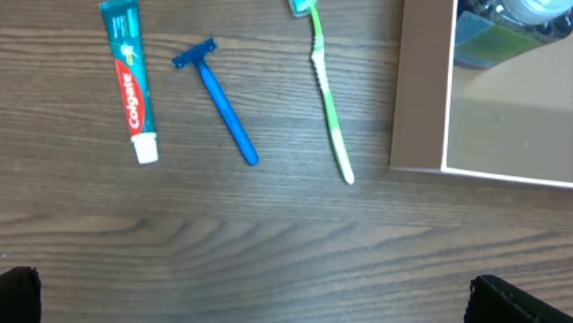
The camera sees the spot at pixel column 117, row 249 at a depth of 14 inches.
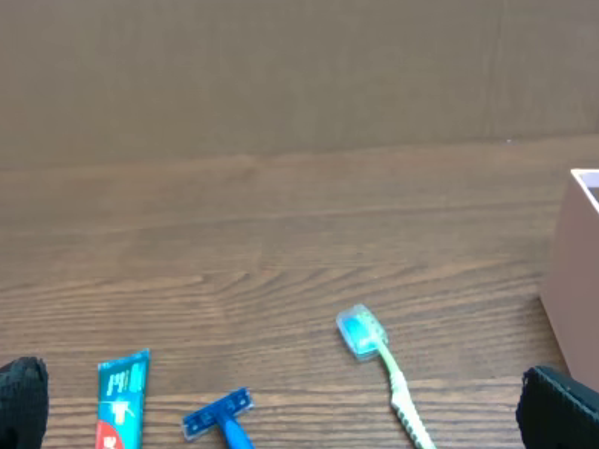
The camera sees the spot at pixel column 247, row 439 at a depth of 10 inches.
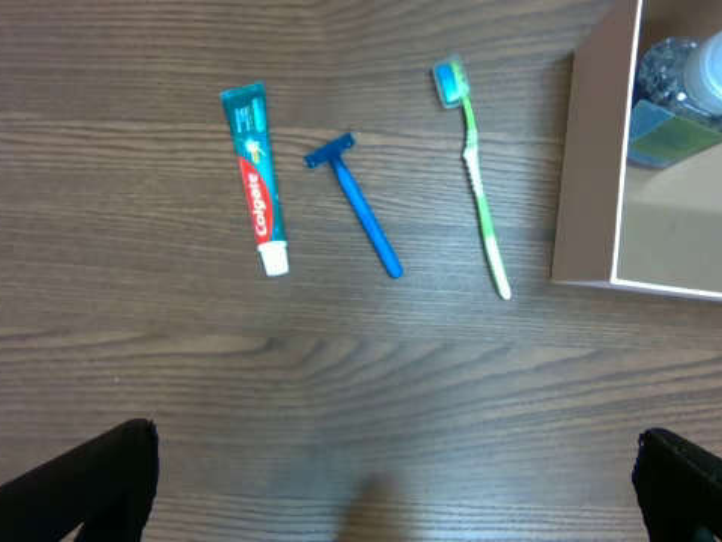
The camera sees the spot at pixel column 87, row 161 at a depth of 15 inches.
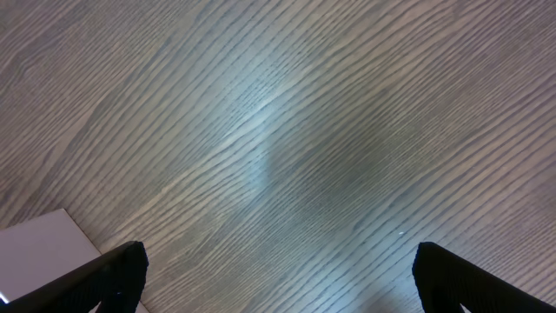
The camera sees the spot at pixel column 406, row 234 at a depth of 12 inches.
